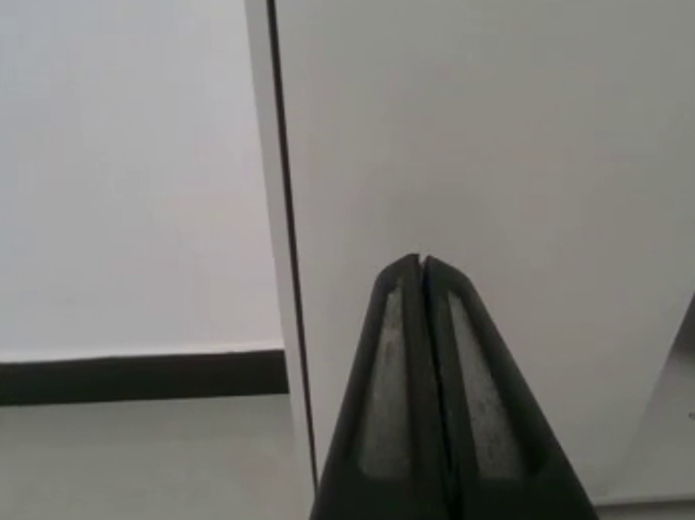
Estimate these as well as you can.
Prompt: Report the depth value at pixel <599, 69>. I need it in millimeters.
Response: approximately 286 millimeters

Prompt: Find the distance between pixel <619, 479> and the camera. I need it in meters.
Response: approximately 0.527 meters

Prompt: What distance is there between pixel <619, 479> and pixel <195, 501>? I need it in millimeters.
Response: approximately 414 millimeters

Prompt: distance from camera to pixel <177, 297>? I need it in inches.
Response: approximately 27.3 inches

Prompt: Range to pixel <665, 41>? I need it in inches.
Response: approximately 11.0 inches

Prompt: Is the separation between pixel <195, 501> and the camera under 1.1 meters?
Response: yes

